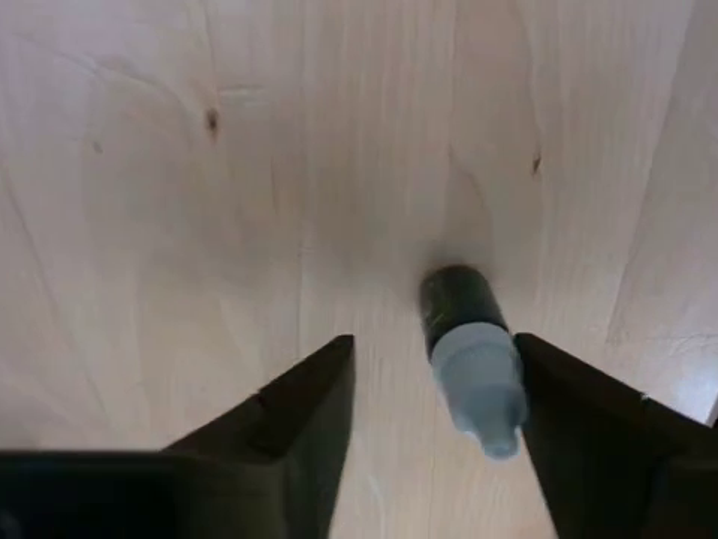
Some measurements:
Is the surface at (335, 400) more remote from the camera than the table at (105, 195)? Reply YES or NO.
NO
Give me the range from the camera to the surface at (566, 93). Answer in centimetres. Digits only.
9.6
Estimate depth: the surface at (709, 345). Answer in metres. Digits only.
0.126
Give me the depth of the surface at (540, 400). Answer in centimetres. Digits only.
8.7
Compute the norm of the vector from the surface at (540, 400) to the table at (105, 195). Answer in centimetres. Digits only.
9.8
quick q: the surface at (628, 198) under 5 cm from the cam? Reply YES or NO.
NO
